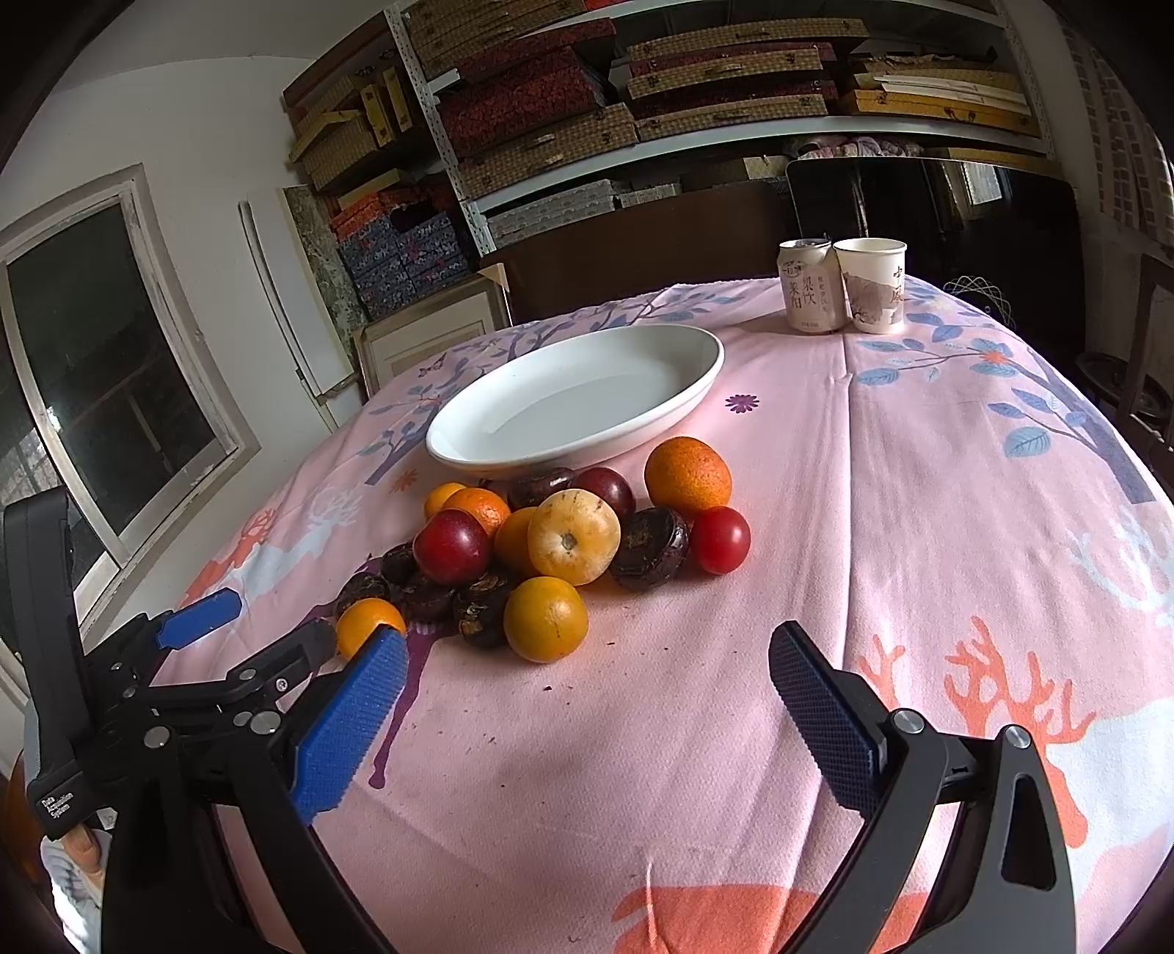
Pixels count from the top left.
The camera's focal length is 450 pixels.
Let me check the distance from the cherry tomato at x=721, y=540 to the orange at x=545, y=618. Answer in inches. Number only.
3.3
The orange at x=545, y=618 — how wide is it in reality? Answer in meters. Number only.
0.036
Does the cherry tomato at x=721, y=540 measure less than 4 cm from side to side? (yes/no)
yes
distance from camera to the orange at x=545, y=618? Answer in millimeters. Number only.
180
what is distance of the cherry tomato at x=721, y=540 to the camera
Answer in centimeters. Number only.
19.4
